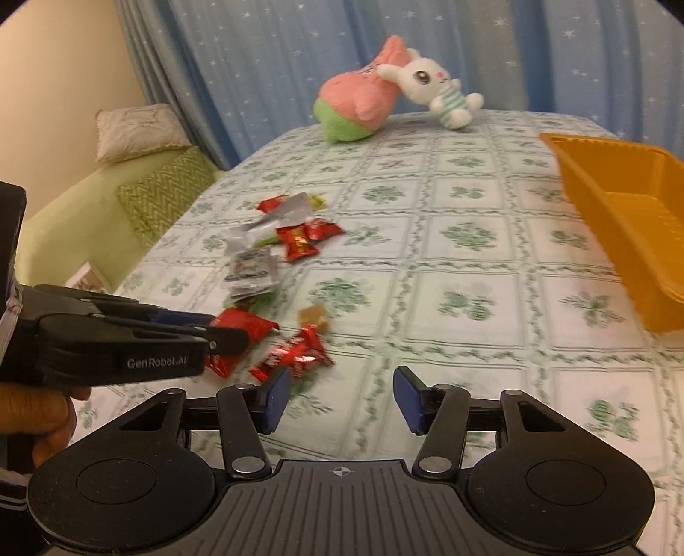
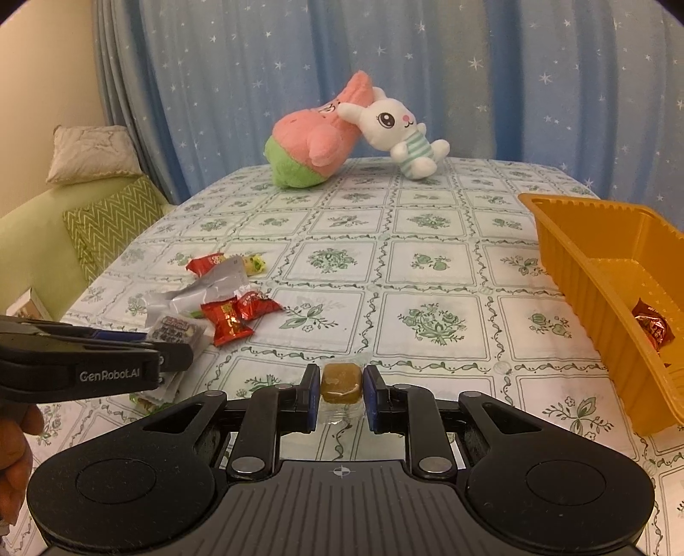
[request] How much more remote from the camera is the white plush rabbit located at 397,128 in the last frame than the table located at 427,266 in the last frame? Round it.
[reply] 16 cm.
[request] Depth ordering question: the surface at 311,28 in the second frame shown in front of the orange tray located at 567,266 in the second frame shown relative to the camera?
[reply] No.
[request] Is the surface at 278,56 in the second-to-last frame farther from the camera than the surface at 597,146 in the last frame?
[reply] Yes.
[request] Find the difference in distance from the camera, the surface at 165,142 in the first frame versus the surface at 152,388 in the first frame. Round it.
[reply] 87 cm.
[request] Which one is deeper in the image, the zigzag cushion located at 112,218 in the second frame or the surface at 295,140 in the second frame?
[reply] The zigzag cushion located at 112,218 in the second frame.
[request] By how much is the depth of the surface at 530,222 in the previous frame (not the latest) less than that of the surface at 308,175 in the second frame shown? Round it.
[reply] 21 cm.
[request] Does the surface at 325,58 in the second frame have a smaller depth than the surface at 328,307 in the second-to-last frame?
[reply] No.
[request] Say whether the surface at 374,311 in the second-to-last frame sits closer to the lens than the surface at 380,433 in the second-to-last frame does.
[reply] No.
